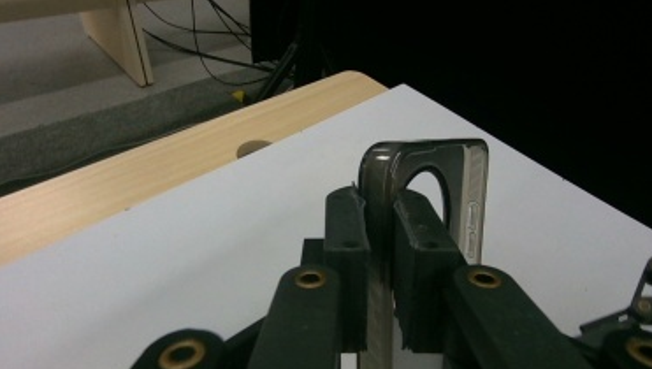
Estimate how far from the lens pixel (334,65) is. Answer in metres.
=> Maybe 1.4 m.
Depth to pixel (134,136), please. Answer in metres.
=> I'd say 1.4 m.
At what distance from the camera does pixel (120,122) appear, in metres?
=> About 1.5 m.
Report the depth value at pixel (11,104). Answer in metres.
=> The camera is 1.5 m from pixel (11,104).
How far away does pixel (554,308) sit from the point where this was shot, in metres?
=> 0.3 m, roughly.
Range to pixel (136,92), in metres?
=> About 1.6 m from the camera.
